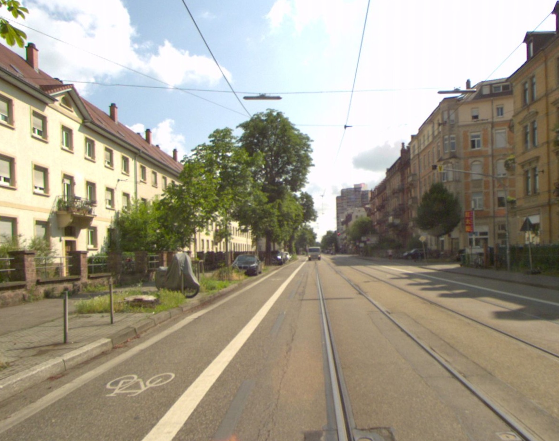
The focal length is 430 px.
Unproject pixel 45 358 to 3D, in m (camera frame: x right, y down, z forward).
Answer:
(-3.78, 2.26, 7.17)

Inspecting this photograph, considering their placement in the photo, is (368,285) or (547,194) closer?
(368,285)

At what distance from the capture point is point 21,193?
23135 mm

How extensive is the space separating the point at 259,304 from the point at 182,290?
104 inches

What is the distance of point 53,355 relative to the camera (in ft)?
23.9

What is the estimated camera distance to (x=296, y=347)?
725 centimetres

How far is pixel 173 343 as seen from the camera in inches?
335

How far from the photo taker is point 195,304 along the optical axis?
44.0 feet

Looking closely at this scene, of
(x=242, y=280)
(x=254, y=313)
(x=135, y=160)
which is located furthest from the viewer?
(x=135, y=160)

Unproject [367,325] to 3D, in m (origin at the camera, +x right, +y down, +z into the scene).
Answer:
(1.94, 2.29, 9.09)

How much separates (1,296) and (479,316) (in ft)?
42.0

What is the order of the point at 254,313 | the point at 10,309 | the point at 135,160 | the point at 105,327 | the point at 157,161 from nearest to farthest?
the point at 105,327, the point at 254,313, the point at 10,309, the point at 135,160, the point at 157,161

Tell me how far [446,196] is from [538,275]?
29.2 metres

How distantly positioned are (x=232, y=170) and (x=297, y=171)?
825 inches

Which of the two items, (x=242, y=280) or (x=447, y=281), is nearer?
(x=447, y=281)

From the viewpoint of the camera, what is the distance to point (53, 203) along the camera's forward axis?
84.6 feet

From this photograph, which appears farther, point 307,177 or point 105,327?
point 307,177

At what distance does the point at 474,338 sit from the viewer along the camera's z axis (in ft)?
23.8

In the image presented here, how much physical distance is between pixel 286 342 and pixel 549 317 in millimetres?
6073

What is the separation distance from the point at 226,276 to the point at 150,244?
11002 millimetres

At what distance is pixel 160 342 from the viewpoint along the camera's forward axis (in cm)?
871

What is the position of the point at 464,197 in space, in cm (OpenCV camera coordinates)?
(2326, -286, 5258)

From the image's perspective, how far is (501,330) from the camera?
7.85 metres
